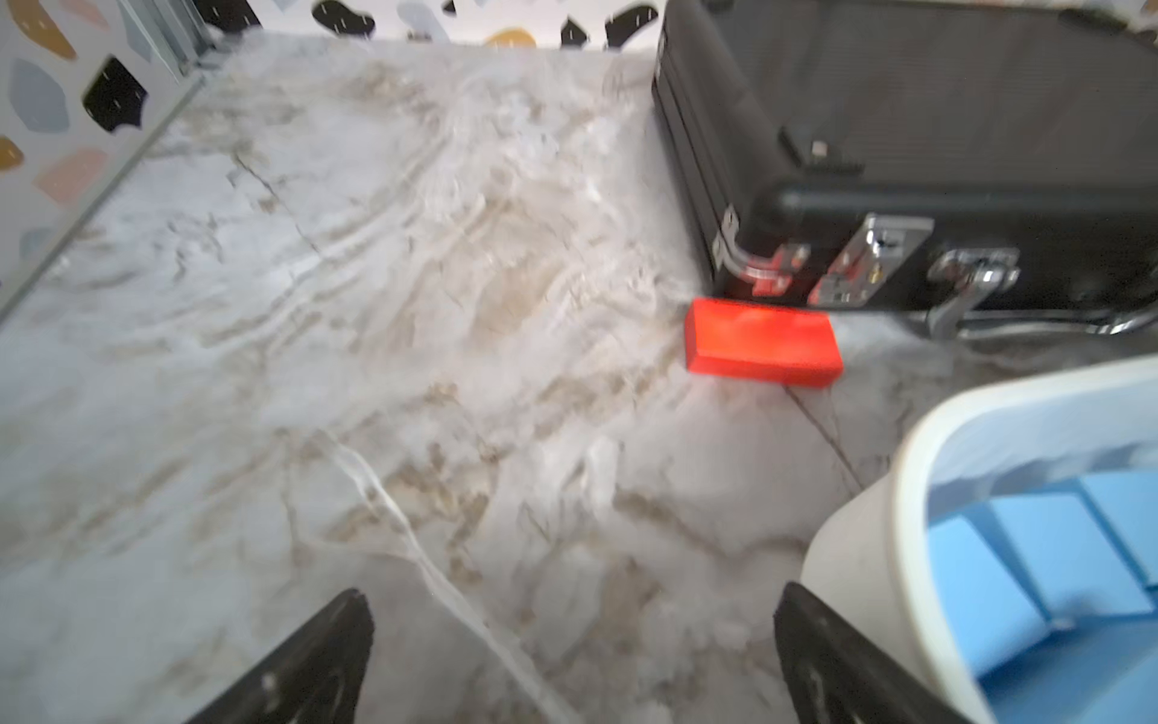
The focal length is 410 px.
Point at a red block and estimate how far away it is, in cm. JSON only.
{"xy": [742, 340], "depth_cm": 16.9}
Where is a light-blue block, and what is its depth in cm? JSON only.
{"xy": [995, 619], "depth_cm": 10.5}
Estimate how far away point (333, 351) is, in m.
0.171
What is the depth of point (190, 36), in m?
0.328
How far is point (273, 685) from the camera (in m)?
0.067
